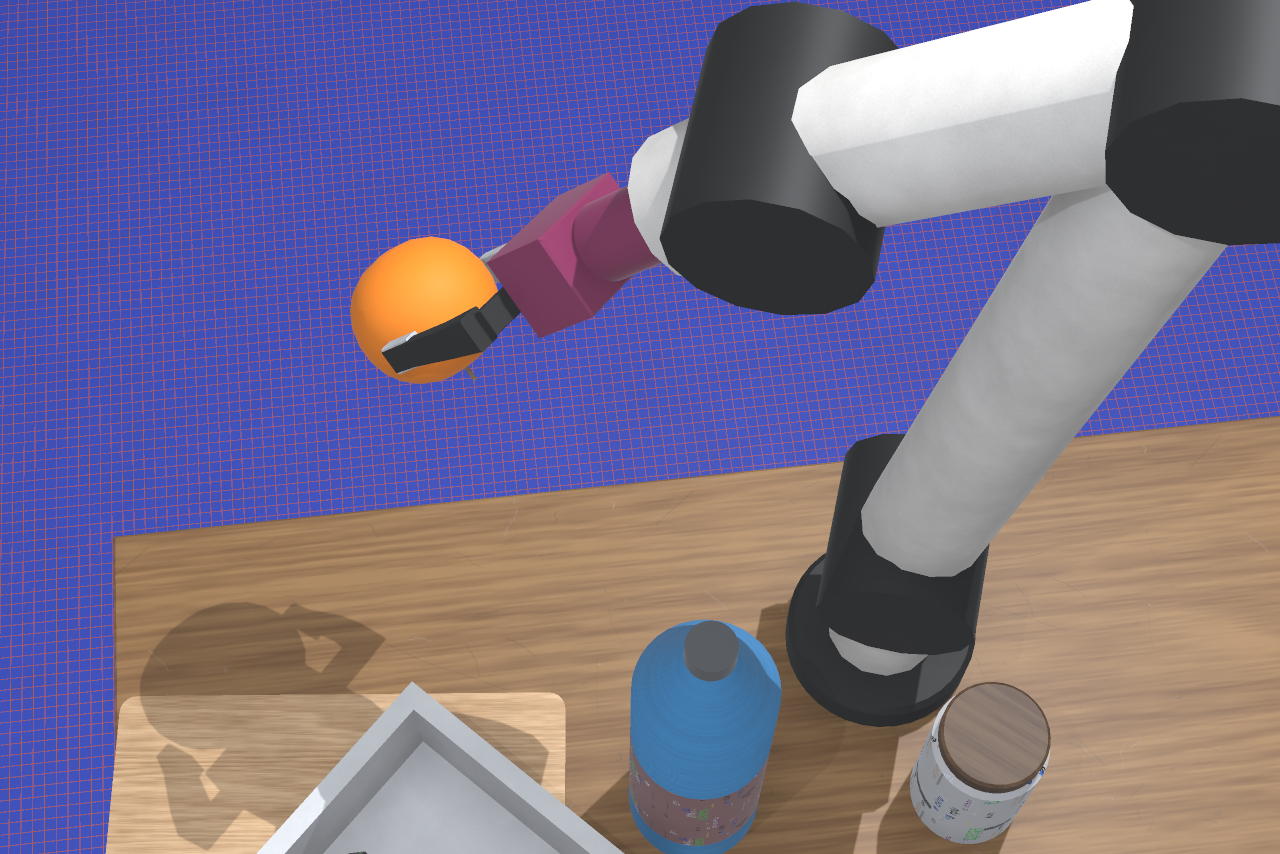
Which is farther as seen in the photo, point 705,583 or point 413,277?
point 705,583

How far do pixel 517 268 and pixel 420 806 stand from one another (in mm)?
501

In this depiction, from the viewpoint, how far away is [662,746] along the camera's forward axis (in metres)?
1.204

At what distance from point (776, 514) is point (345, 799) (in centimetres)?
37.4

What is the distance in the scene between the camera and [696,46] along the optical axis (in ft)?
8.171

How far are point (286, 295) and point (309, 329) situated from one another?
52mm

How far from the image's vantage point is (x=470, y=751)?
4.475 ft

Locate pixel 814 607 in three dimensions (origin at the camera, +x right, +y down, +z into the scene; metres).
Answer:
(0.121, 0.125, 1.453)

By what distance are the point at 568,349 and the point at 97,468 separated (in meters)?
0.526

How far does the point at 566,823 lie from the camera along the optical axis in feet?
4.411

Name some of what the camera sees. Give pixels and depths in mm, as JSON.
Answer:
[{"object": "bottle", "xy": [700, 736], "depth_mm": 1188}]

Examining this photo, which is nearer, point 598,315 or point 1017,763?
point 1017,763

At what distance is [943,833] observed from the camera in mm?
1405

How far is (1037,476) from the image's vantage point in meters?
1.134

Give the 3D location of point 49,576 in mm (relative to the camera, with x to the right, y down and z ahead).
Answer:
(-621, 157, 2197)

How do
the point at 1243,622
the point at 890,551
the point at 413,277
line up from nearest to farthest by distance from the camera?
1. the point at 413,277
2. the point at 890,551
3. the point at 1243,622

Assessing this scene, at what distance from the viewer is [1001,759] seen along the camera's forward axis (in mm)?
1304

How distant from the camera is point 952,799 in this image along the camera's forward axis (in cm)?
133.8
